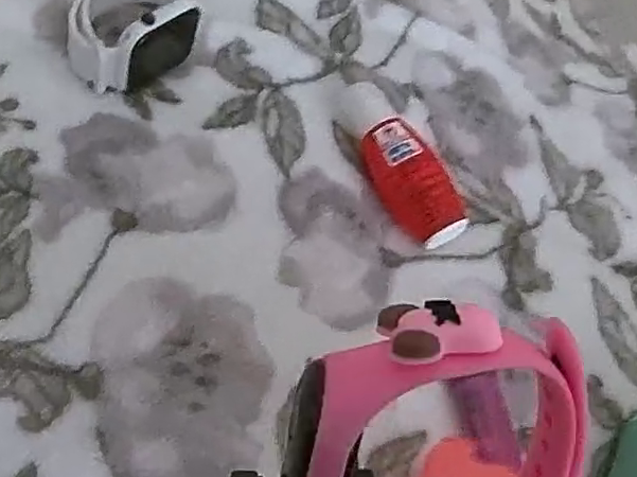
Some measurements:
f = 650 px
If the pink watch at (445, 339) and the white smartwatch at (163, 19) swapped places, on which side of the pink watch at (445, 339) would the white smartwatch at (163, 19) then be in the image, right or left? right
For someone facing the camera, would it be right to tell them the white smartwatch at (163, 19) is on their left compared to the pink watch at (445, 339)? no
With image rows numbered from the top starting at zero, is the row number of the white smartwatch at (163, 19) smaller than that of the red-and-white bottle at (410, 181)? yes
Towing the pink watch at (445, 339) and the white smartwatch at (163, 19) away from the lens together, is the pink watch at (445, 339) the trailing one? yes
